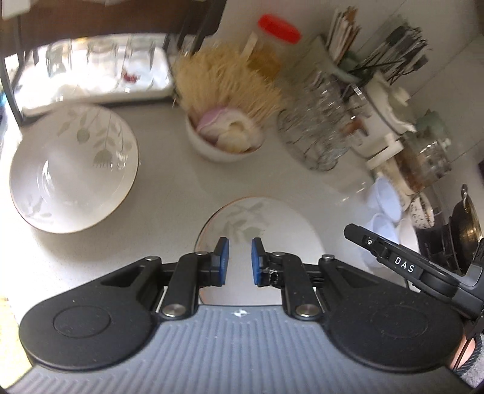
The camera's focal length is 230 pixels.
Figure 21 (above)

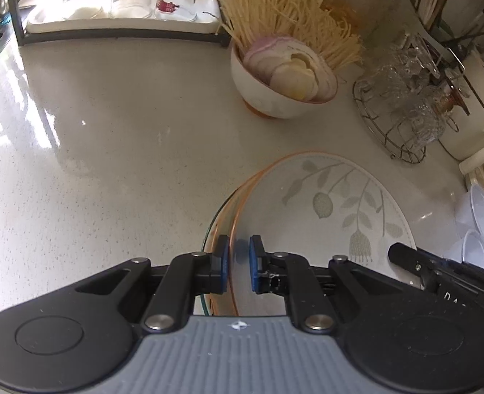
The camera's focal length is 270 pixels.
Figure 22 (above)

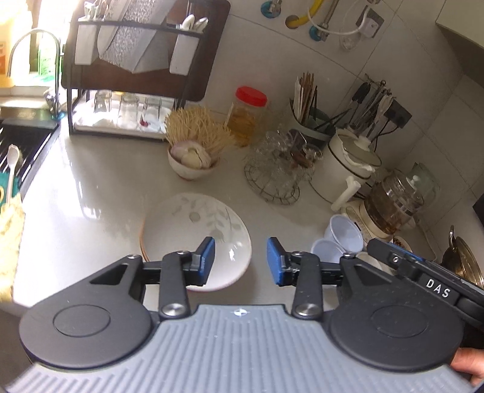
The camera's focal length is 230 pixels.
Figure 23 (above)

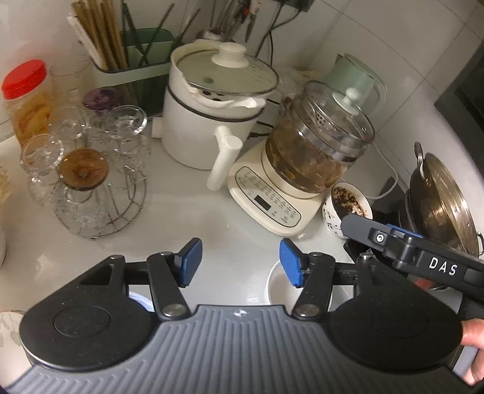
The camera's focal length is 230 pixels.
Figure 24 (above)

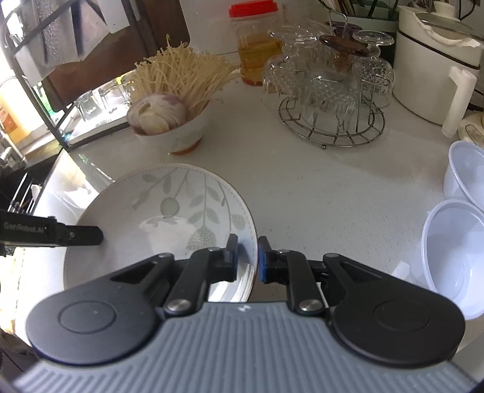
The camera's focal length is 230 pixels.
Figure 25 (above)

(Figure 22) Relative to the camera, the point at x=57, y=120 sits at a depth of 20.6 cm.
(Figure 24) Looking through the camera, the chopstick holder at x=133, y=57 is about 31.3 cm away.
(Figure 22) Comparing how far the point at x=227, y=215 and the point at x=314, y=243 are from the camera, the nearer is the point at x=227, y=215.
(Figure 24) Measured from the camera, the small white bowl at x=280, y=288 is 33.4 cm away.
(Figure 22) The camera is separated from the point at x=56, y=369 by 3.7 cm.
